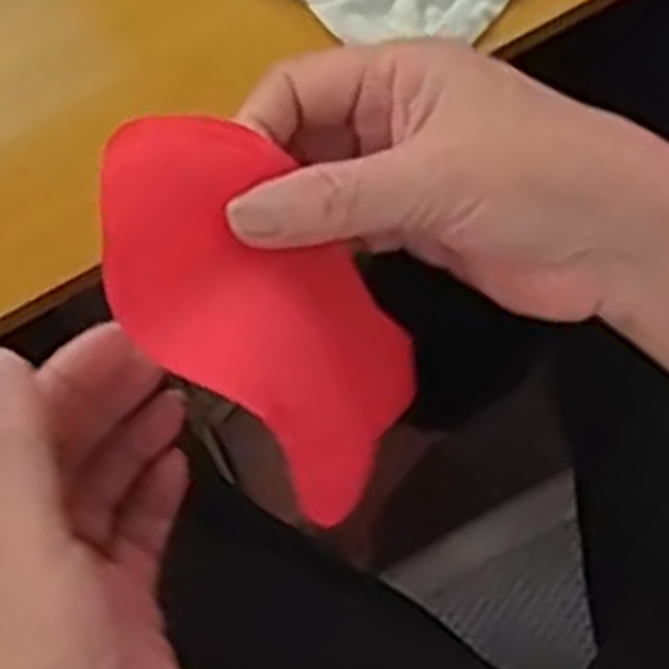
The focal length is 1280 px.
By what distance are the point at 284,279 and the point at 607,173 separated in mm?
92

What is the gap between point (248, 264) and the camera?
0.347 meters

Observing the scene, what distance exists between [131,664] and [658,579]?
225mm

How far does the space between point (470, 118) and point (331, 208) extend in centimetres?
4.6

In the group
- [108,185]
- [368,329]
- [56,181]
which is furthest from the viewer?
[56,181]

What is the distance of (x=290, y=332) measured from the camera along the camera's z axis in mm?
352

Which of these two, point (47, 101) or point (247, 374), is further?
point (47, 101)

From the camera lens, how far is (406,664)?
1.588 feet

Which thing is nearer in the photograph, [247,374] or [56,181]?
[247,374]

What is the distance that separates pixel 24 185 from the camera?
457mm

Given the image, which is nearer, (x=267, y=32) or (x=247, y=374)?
(x=247, y=374)

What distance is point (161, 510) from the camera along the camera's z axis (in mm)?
401

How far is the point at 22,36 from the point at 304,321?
0.194 meters

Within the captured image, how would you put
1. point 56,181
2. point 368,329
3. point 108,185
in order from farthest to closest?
point 56,181 > point 368,329 > point 108,185

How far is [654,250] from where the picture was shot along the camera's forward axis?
13.70 inches

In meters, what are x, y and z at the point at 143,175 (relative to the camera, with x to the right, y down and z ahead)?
(-0.050, -0.042, 0.330)

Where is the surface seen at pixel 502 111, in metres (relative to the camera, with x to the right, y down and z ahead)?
(0.046, -0.061, 0.352)

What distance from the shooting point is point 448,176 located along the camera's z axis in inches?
13.44

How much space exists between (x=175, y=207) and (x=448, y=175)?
7.3cm

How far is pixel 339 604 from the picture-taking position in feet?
1.599

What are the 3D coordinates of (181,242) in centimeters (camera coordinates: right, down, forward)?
(-4.0, -2.4, 33.5)

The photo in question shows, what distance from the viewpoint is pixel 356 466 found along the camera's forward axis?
1.156 ft

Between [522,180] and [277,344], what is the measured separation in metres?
0.079
